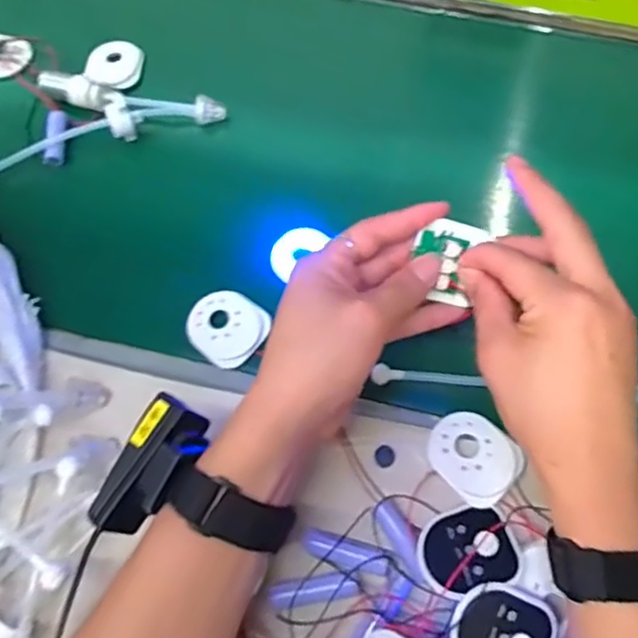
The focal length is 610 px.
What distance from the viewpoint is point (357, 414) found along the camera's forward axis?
40.9 centimetres

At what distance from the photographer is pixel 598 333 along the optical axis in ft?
0.879

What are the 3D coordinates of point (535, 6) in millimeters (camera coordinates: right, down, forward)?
(219, -316, 559)

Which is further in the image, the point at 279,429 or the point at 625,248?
the point at 625,248

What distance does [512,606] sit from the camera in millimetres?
343

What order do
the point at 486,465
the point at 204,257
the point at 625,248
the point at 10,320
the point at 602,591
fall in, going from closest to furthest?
the point at 602,591, the point at 486,465, the point at 10,320, the point at 204,257, the point at 625,248

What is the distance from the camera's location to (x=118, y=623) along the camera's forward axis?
1.045ft

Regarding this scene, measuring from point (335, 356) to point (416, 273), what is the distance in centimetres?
7.2

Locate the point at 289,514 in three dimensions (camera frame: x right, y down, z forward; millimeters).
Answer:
(-13, 101, 341)

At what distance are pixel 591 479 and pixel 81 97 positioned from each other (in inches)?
19.86

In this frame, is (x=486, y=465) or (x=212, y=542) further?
(x=486, y=465)

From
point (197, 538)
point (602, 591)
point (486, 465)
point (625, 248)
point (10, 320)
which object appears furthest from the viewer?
point (625, 248)

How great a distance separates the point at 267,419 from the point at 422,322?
11.7 centimetres

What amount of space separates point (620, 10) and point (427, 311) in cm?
41.7

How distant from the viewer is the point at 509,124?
955 mm

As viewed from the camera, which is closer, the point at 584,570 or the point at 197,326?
the point at 584,570

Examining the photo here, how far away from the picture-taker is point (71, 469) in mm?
394

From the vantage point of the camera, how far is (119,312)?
75.7cm

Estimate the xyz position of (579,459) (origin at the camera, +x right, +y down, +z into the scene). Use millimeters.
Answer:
(121, 63, 275)

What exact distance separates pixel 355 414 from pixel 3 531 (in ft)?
0.728

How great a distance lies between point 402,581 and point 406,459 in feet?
0.228

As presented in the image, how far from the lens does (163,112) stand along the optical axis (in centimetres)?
53.9

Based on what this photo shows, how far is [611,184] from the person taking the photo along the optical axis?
940mm
